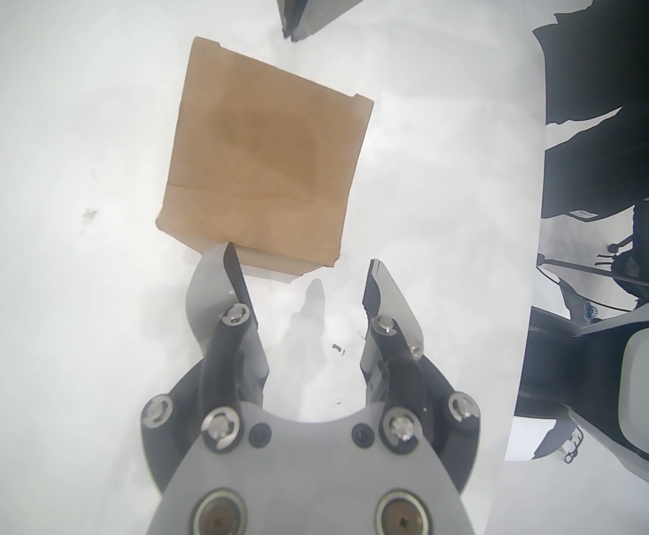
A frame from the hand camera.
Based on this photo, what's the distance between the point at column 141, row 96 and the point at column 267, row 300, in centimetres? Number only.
18.8
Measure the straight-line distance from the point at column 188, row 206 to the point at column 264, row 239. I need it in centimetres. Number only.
3.4
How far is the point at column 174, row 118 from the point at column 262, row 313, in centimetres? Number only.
16.8
